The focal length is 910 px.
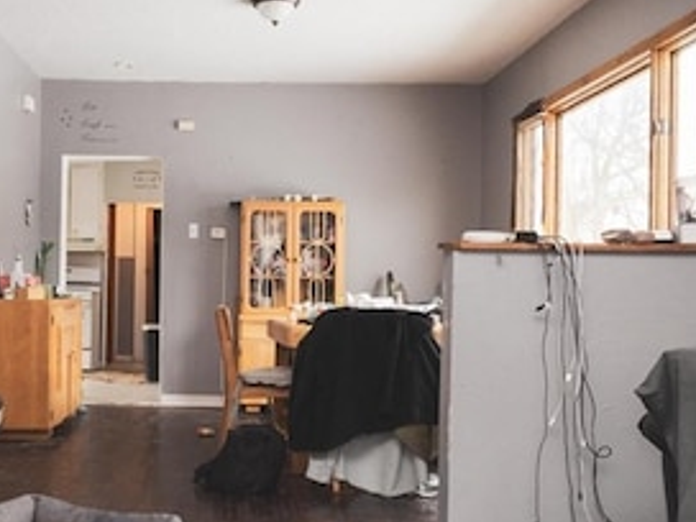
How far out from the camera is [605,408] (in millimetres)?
3034

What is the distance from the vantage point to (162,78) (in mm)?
7224

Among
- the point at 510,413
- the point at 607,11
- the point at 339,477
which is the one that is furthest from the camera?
the point at 607,11

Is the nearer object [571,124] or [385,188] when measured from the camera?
[571,124]

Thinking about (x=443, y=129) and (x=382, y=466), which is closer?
(x=382, y=466)

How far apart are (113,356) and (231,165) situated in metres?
3.61

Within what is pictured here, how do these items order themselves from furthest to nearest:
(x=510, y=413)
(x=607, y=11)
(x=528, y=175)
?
(x=528, y=175) > (x=607, y=11) > (x=510, y=413)

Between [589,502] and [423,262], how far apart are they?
465cm

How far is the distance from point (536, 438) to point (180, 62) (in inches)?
182

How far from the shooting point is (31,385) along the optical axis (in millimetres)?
5312

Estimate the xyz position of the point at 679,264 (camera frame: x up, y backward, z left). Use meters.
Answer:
(-0.02, -3.06, -1.01)

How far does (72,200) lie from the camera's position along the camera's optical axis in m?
9.62

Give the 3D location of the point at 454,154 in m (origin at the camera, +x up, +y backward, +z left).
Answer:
(0.87, -7.77, -0.83)

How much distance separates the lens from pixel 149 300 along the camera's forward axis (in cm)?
1005

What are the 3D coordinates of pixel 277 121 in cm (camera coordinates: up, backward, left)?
(114, -752, 60)

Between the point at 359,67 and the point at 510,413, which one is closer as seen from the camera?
the point at 510,413

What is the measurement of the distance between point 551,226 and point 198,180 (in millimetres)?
2763

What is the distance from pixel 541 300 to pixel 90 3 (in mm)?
3491

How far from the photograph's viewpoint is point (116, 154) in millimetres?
7266

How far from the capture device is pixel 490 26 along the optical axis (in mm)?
6059

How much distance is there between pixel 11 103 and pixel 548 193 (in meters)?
3.76

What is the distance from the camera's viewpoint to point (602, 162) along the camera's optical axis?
5.70m

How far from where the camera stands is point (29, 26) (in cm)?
568
